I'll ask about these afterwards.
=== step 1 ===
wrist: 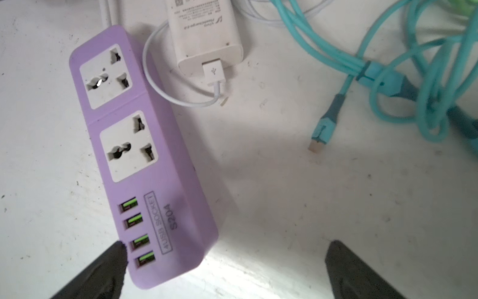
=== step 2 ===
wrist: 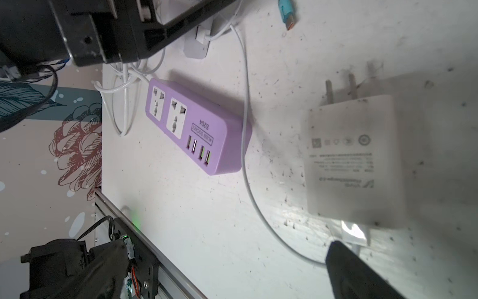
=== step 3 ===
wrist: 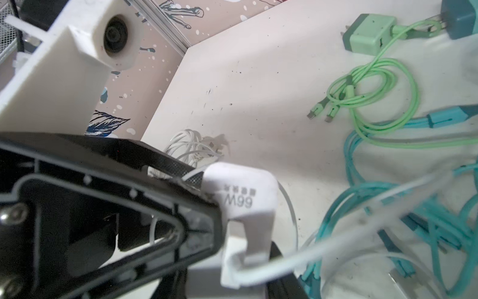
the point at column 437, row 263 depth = 16.5 cm.
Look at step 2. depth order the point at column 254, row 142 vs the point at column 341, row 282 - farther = The point at column 254, row 142.
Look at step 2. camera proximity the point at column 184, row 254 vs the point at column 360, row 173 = The point at column 360, row 173.
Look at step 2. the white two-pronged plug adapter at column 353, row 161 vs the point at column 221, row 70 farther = The point at column 221, row 70.
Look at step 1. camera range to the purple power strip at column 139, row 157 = 12.6 cm.
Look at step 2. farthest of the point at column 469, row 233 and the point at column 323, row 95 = The point at column 323, row 95.
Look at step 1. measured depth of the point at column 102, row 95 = 13.3 cm.
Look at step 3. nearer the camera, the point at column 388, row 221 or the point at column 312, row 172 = The point at column 388, row 221.
